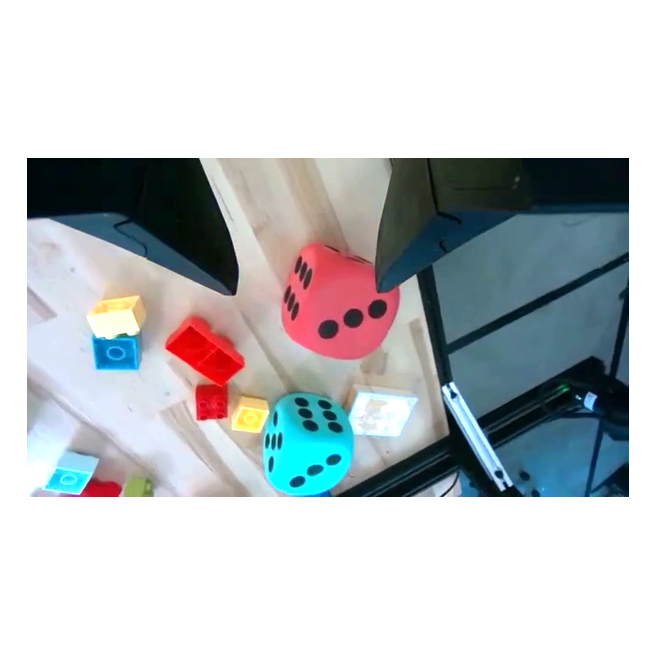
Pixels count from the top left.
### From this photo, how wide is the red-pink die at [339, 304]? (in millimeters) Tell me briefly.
Around 103 mm, I'd say.

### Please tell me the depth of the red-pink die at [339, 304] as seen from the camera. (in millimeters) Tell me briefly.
237 mm from the camera.

